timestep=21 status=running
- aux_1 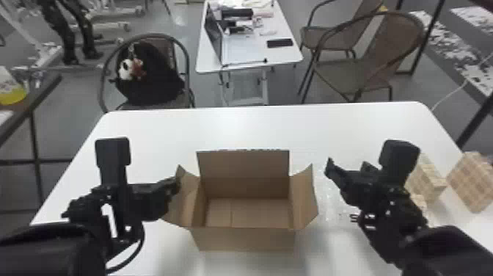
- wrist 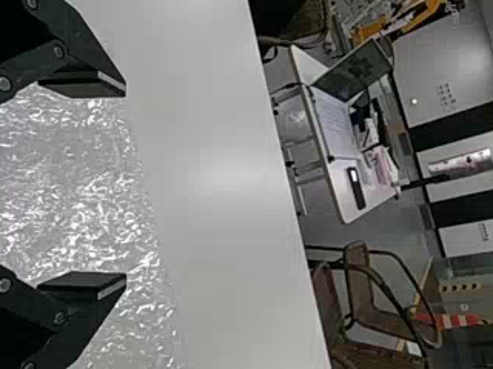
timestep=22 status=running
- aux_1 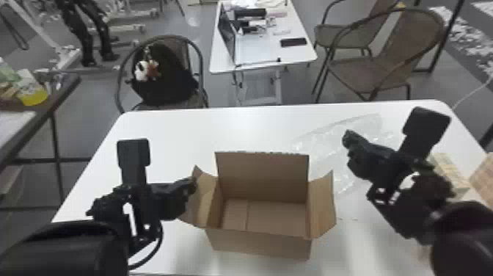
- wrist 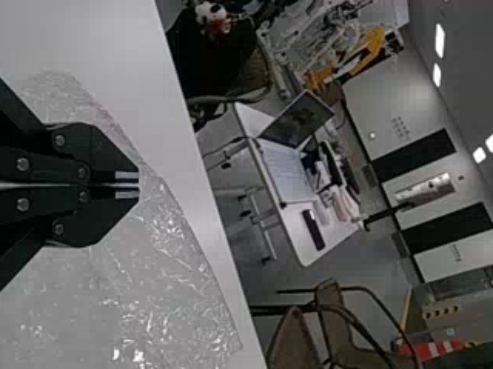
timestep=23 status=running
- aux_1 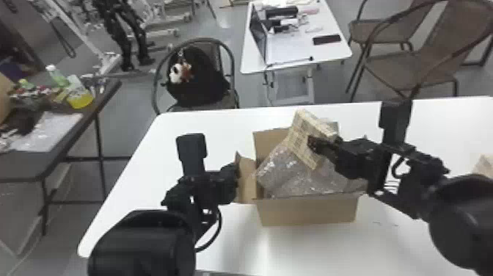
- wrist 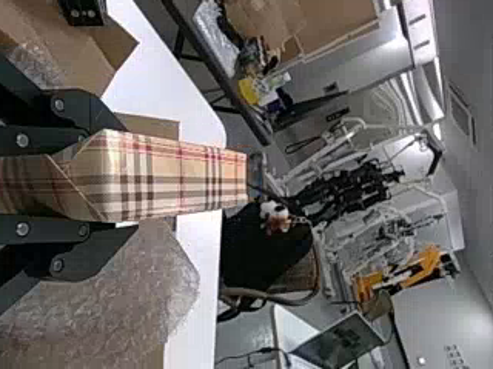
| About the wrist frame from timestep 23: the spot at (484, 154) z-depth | 4.58 m |
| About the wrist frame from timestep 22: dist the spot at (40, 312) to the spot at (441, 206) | 10.06 m |
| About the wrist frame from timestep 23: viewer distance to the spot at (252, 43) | 1.65 m |
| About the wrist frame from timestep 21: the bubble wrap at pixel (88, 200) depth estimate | 0.25 m |
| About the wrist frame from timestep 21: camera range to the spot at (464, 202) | 8.41 m |
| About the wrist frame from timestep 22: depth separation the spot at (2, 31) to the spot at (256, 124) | 0.83 m |
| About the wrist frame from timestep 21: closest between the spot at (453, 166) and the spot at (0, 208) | The spot at (0, 208) |
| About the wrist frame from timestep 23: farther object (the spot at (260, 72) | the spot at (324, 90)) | The spot at (324, 90) |
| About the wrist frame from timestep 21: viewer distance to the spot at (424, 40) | 8.40 m |
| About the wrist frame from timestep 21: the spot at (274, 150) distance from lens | 0.51 m |
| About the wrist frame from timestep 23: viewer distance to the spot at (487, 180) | 4.85 m |
